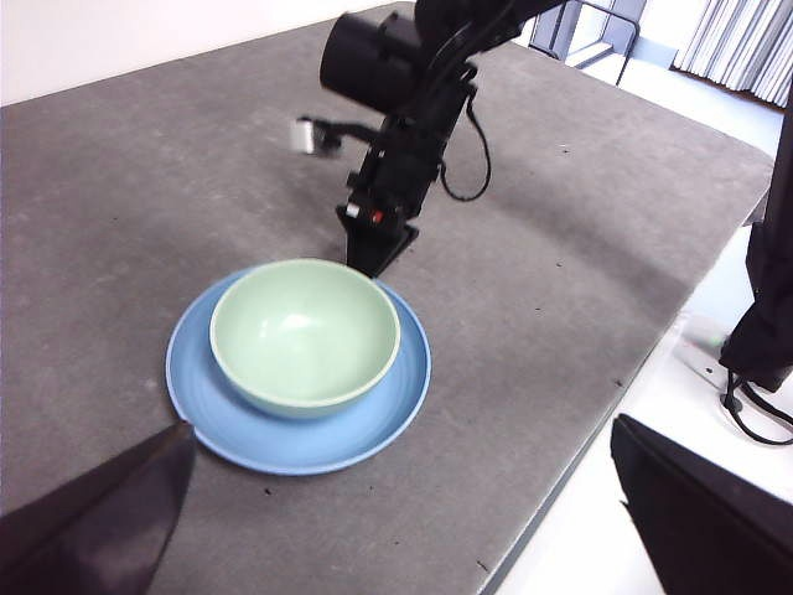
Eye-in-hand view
<question>For alignment with the blue plate at (257, 440), is a rightward move of the end effector required? True or false?</question>
<answer>False</answer>
<question>How much farther forward along the tool axis is the green bowl at (304, 331) than the fingertips in cm?</question>
<answer>Roughly 34.3 cm</answer>
<question>Which side would I find the green bowl at (304, 331) on relative to my fingers, left or right?</question>
<answer>Left</answer>
<question>How far past the fingertips, in the pointing direction, is the blue plate at (257, 440) in cm?</question>
<answer>Roughly 25.5 cm</answer>
